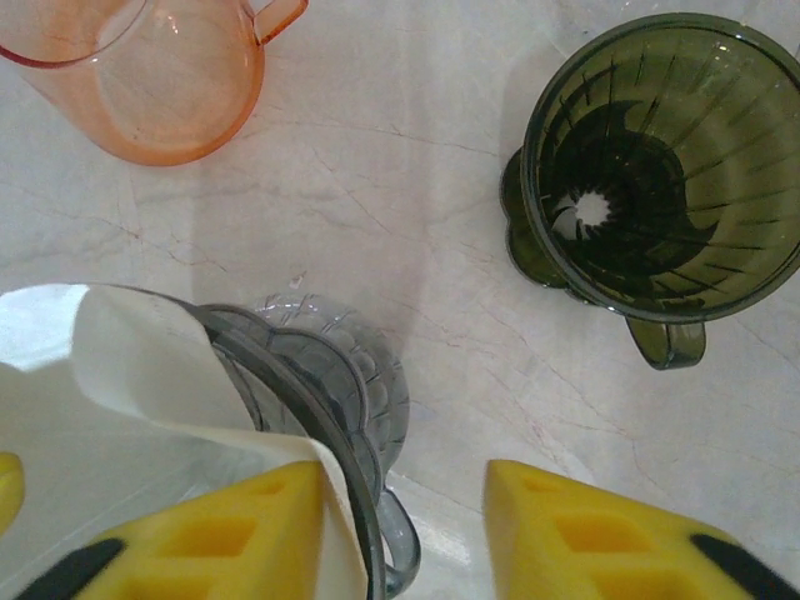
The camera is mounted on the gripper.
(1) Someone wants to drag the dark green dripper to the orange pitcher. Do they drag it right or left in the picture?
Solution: left
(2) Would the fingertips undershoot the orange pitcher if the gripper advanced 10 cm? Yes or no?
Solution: yes
